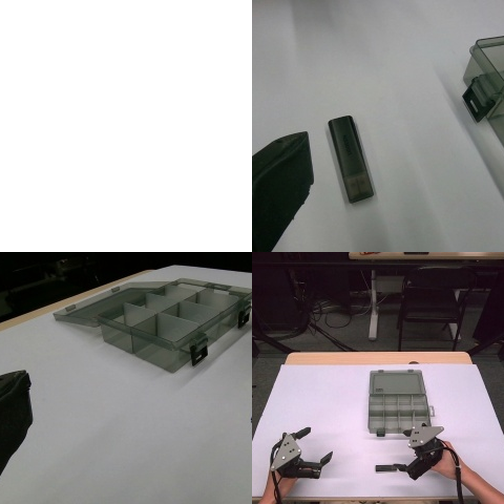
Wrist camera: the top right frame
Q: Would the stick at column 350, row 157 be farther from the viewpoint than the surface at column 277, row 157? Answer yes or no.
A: yes
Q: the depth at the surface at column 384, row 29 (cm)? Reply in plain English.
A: The camera is 24.5 centimetres from the surface at column 384, row 29.
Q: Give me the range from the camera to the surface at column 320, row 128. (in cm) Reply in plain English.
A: Close to 18.1 centimetres.
